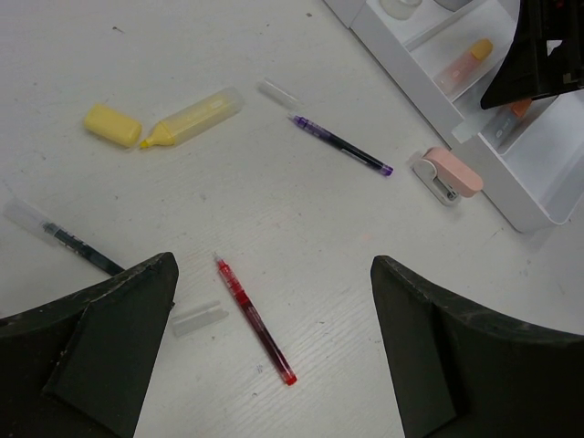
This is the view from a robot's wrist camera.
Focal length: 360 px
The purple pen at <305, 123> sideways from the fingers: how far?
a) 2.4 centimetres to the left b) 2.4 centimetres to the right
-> b
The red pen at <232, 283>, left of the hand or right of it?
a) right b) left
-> b
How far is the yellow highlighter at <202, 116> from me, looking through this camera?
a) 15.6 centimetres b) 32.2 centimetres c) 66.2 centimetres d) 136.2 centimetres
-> b
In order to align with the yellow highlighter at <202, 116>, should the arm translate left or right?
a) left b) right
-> a
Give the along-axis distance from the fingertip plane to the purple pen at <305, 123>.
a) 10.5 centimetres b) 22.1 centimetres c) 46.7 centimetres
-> b
